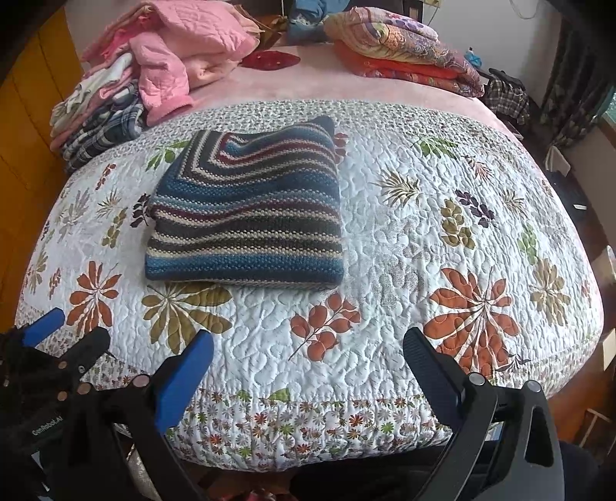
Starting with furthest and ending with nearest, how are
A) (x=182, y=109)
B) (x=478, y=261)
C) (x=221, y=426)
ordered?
(x=182, y=109), (x=478, y=261), (x=221, y=426)

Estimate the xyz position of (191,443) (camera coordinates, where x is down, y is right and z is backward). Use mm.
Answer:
(224, -143, -198)

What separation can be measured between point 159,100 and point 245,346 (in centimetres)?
74.4

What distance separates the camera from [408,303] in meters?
0.285

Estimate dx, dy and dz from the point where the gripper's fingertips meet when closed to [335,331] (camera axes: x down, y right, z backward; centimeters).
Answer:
(4.8, 3.2, -14.7)

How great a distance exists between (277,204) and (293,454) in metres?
0.300

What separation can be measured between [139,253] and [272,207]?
0.272 meters

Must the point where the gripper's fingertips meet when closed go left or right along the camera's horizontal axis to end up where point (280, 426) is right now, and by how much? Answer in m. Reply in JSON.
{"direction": "left", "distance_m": 0.032}

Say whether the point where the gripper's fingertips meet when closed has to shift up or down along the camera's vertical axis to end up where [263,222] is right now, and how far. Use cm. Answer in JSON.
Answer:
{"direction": "up", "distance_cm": 8.2}

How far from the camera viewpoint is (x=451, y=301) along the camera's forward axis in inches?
10.93

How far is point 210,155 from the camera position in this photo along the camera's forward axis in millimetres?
314

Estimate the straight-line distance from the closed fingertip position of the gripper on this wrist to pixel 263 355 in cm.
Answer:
16.1

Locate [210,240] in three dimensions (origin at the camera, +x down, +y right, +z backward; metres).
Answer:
(-0.026, -0.122, -0.274)

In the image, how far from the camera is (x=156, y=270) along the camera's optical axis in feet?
0.828

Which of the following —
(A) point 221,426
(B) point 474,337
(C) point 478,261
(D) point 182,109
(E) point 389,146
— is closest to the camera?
(A) point 221,426

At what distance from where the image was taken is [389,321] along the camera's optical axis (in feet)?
0.909

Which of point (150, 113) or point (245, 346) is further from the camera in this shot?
point (150, 113)

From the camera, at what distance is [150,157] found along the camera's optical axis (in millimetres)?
459

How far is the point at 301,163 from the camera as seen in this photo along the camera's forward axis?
30.1 cm

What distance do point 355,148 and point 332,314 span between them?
33.4 cm

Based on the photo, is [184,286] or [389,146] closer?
[184,286]

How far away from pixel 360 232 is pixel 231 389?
279 mm

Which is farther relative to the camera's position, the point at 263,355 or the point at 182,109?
the point at 182,109

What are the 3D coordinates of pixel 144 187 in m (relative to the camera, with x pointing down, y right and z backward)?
(-0.165, -0.364, -0.415)

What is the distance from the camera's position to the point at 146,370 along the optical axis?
254 millimetres

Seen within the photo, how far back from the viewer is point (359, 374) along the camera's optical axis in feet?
0.804

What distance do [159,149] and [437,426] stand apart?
0.769 m
